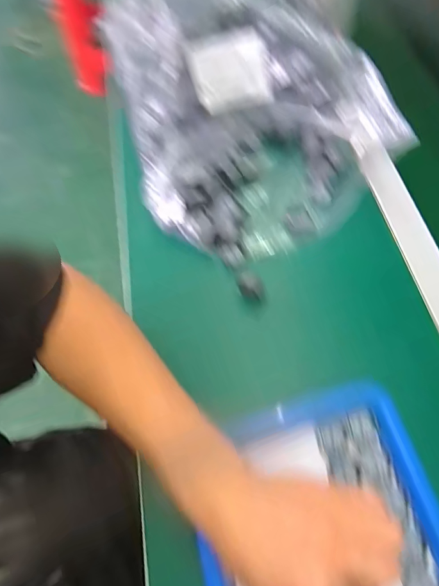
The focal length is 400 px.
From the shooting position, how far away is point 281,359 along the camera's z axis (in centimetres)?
40.2

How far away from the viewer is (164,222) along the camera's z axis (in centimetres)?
45.4

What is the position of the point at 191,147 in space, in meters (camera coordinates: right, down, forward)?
(-0.027, -0.158, 0.454)

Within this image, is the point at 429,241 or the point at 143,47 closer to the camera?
the point at 429,241

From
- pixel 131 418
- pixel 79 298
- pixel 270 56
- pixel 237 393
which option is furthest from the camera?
pixel 270 56

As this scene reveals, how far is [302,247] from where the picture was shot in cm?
43.6

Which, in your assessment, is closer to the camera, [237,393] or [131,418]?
[131,418]

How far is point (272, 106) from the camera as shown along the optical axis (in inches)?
18.85

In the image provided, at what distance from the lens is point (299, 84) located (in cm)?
46.1

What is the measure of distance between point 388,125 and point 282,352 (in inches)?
9.91

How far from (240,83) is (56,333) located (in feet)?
1.11

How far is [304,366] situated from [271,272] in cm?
10.4

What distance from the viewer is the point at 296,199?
465 millimetres

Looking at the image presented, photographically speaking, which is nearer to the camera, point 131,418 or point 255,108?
point 131,418

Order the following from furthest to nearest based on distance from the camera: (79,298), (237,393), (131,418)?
1. (237,393)
2. (79,298)
3. (131,418)

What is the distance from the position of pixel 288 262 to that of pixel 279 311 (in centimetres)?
5.5

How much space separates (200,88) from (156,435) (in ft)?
1.21

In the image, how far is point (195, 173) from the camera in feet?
1.54

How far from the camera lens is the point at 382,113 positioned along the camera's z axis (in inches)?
15.56

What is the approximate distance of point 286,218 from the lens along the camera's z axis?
0.46 m

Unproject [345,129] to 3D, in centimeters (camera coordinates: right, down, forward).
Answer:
(14.6, -18.4, 45.0)

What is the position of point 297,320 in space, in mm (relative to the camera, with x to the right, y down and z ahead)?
(82, 29, 409)

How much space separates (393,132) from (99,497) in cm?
50.0
